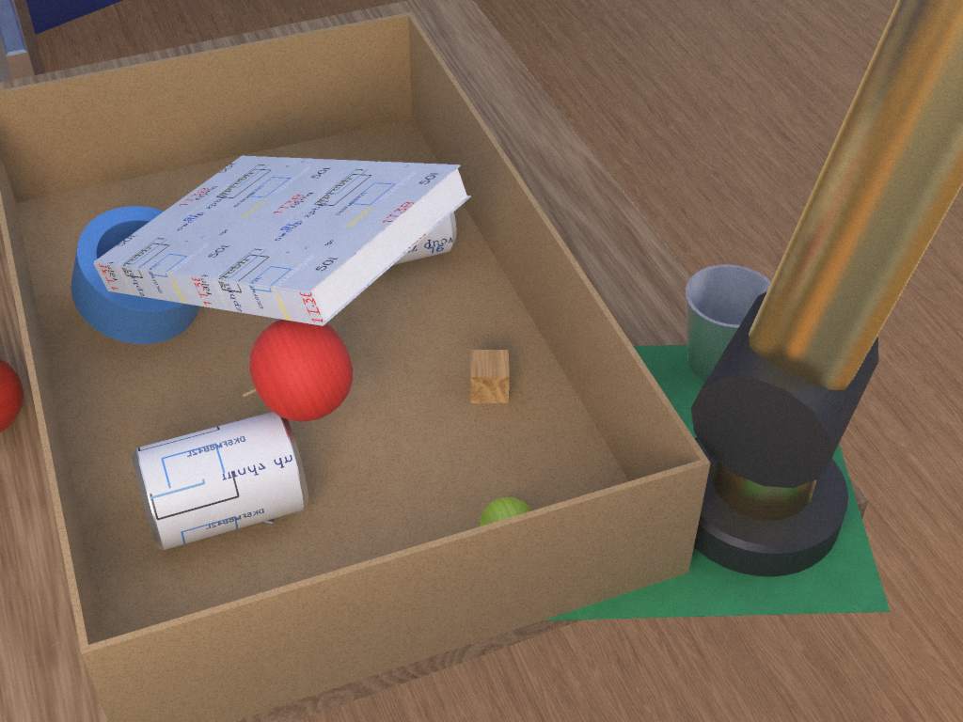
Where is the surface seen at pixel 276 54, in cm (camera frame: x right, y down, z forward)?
(-19.0, -28.5, 119.9)

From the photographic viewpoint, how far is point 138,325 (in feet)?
3.380

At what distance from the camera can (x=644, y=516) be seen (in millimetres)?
845

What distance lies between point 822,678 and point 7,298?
4.309 ft

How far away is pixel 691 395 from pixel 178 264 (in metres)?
0.414

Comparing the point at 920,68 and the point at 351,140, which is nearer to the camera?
the point at 920,68

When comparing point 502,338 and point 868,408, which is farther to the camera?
point 868,408

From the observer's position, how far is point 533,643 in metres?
1.943

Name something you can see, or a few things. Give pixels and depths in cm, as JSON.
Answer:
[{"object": "cup", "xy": [720, 304], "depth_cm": 105.6}, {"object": "book", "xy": [284, 235], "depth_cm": 92.9}]

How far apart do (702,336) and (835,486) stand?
15.9cm

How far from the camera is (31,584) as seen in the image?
906 millimetres

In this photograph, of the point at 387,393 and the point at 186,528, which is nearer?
the point at 186,528

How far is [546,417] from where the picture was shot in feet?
3.334

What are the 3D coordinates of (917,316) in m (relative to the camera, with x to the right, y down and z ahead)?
(0.831, -0.085, 2.457)

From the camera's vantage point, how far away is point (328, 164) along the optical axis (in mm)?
1016

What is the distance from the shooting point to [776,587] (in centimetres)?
90.7

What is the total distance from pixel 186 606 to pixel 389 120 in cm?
58.8

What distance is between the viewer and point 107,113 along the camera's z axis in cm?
117.6
